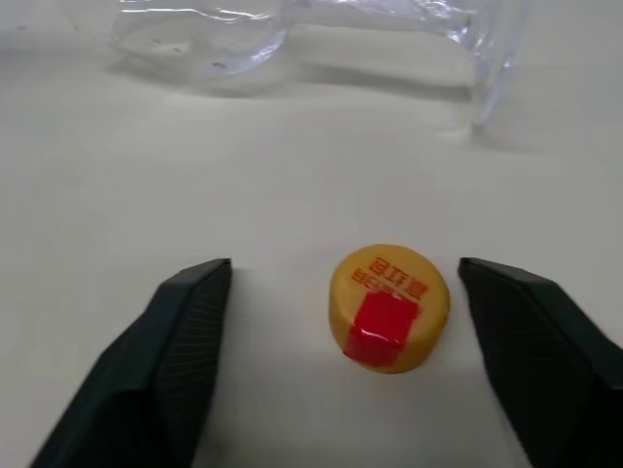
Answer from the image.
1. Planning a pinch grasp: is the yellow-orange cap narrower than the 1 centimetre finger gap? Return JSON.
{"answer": false}
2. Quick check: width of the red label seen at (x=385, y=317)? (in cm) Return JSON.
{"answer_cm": 1.2}
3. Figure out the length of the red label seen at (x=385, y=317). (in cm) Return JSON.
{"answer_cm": 1.8}
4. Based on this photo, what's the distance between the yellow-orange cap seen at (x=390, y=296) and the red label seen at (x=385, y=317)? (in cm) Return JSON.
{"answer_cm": 0.5}
